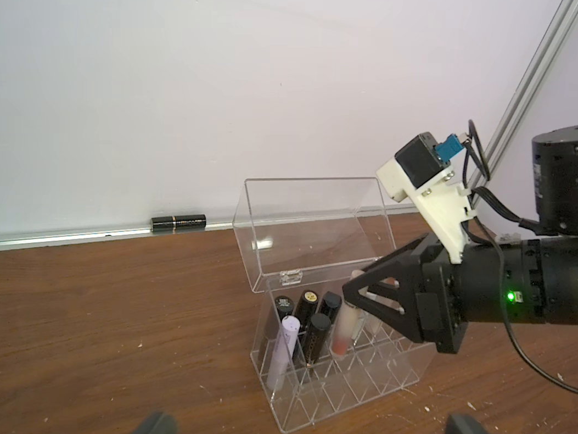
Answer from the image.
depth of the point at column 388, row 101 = 611 mm
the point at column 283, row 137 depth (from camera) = 565 mm
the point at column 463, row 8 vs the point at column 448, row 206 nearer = the point at column 448, row 206
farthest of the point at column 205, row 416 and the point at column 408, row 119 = the point at column 408, row 119
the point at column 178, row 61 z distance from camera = 447 mm
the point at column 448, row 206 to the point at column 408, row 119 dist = 422 mm
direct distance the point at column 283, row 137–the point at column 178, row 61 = 182 mm
